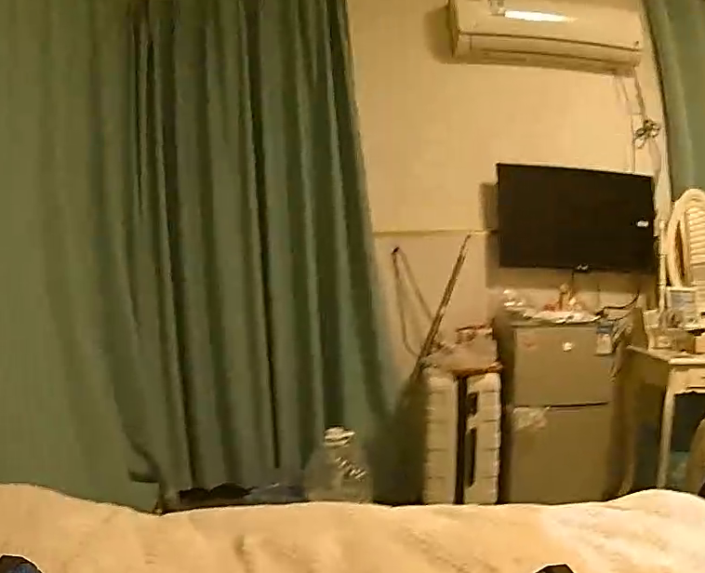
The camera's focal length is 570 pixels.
Estimate depth: the small fridge at (559,406).

1.98 m

I need to know which is nearer the camera, the surface at (466,355) or the cream blanket at (382,565).

the cream blanket at (382,565)

Guess how far the surface at (364,190) is from the lens.

2.37 m

